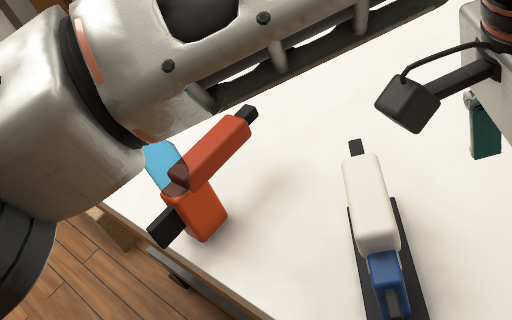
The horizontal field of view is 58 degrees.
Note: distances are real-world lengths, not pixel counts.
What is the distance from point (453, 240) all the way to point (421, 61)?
460 mm

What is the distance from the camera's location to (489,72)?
0.262m

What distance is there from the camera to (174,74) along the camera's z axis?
19.1 centimetres

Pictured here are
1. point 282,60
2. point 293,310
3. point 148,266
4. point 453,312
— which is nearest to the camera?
point 282,60

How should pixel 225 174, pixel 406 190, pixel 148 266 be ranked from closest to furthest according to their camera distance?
pixel 406 190, pixel 225 174, pixel 148 266

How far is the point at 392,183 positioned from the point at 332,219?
4.50 inches

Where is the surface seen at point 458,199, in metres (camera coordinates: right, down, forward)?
(0.300, 0.058, 0.683)

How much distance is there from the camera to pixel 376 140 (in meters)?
0.825

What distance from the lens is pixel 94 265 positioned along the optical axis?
2071mm

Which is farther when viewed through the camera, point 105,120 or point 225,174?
point 225,174

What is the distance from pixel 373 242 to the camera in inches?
21.60

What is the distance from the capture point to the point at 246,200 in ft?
2.715

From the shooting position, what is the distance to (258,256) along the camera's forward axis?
731 millimetres

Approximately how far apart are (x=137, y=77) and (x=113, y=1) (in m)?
0.037

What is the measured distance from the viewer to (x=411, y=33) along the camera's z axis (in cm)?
102.2

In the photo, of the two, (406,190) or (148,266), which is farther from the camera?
(148,266)

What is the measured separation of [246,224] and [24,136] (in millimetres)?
619

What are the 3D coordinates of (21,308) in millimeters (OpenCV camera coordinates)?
(-1033, 654, 2034)

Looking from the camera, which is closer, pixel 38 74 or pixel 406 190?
pixel 38 74

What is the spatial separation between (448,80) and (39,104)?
21.3 cm

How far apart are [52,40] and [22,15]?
3632 mm

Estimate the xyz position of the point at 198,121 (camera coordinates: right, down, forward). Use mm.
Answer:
(-30, -20, 237)

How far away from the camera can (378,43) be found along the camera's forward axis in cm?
103.7
